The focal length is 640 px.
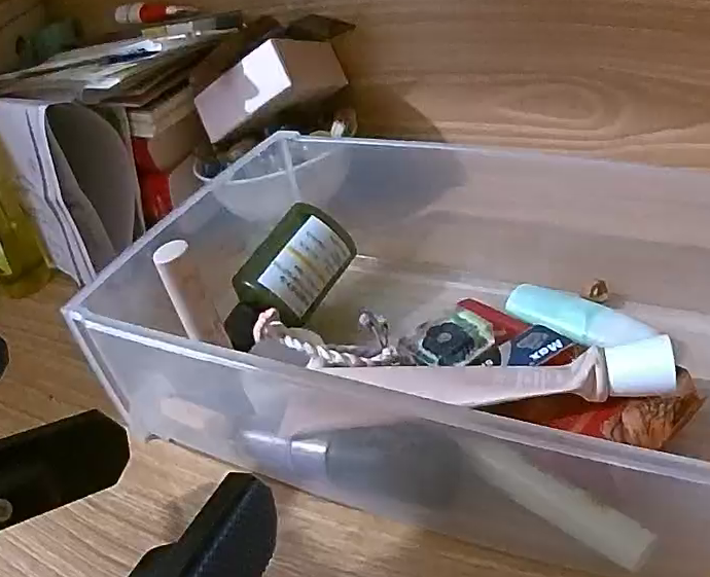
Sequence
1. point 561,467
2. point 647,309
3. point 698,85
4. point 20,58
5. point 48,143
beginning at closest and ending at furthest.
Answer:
point 561,467 < point 647,309 < point 698,85 < point 48,143 < point 20,58

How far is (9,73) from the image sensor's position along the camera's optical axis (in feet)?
1.487

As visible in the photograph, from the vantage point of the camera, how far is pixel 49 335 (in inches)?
15.04

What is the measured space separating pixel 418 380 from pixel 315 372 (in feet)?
0.176

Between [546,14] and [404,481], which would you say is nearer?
[404,481]

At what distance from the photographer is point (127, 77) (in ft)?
1.113

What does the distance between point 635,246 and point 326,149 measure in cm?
16.5

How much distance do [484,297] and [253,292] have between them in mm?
114

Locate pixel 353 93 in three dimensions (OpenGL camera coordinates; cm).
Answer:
(-0.5, 13.4, -42.5)

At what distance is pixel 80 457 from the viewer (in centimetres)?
13.5

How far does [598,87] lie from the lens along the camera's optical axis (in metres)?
0.345

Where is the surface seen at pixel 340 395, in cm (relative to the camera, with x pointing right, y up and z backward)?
(-0.5, -3.0, -18.1)

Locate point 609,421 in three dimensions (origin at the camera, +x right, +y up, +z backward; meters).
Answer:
(0.086, -0.046, -0.200)

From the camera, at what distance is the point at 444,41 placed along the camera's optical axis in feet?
1.230

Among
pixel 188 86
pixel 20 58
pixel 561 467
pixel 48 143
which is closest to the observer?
pixel 561 467

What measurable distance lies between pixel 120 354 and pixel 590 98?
0.292 metres

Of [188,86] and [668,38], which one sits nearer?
[668,38]

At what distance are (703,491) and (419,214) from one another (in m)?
0.220

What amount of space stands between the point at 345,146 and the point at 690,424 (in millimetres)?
215

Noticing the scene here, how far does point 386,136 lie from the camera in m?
0.432

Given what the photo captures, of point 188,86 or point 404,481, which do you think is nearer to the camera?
point 404,481

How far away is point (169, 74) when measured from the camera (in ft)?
1.233

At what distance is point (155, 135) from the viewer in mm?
384
